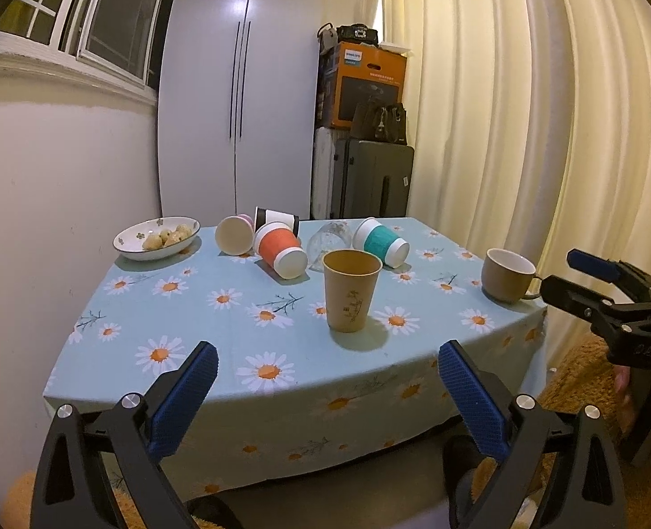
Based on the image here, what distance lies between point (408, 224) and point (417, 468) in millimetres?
659

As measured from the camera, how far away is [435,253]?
1.920ft

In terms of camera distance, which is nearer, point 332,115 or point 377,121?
point 377,121

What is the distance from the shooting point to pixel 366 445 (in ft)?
1.217

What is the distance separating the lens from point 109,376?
8.63 inches

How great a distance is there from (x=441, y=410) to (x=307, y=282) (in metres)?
0.323

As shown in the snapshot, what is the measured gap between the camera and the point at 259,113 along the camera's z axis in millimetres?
1488

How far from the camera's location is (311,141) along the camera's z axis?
5.496 ft

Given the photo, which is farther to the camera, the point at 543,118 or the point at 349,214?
the point at 349,214

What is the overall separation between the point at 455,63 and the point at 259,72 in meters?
1.125

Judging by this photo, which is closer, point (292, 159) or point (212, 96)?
point (212, 96)

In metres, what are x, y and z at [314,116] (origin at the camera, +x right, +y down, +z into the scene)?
(-0.072, -0.954, 1.604)

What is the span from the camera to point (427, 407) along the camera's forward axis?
1.221 feet

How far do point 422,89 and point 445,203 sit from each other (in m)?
0.646

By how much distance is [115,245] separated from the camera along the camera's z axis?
1.476 ft

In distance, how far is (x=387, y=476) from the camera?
48.9 cm

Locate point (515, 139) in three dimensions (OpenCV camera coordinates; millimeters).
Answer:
(747, -496, 817)

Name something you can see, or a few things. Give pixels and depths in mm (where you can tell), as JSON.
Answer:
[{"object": "table", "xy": [221, 384]}, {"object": "upright brown cup", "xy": [351, 295], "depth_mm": 307}]
